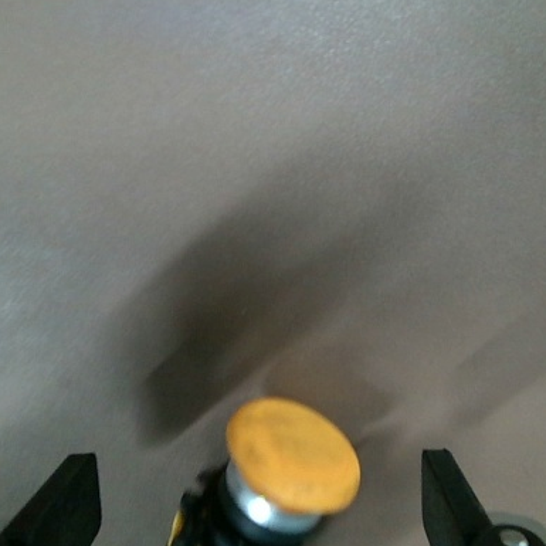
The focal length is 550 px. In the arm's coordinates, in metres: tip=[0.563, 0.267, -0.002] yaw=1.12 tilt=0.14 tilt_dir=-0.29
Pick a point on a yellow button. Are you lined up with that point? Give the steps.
Yellow button: at (295, 458)
Going straight down, the gripper lands at: (260, 461)
Error right in the image ≈ 0.010 m
Error up in the image ≈ 0.014 m
Image right, in the arm's axes = (cos(yaw), sin(yaw)) = (cos(1.12), sin(1.12)) = (0.436, 0.900)
Image up, in the arm's axes = (-sin(yaw), cos(yaw)) = (-0.900, 0.436)
Move = error right · image right + error up · image up = 0.010 · (0.436, 0.900) + 0.014 · (-0.900, 0.436) = (-0.008, 0.015) m
New position = tip + move = (0.563, 0.267) + (-0.008, 0.015) = (0.555, 0.282) m
Length of the move = √((-0.008)² + 0.015²) = 0.017 m
Lined up (within 0.02 m)? 0.017 < 0.02, so yes
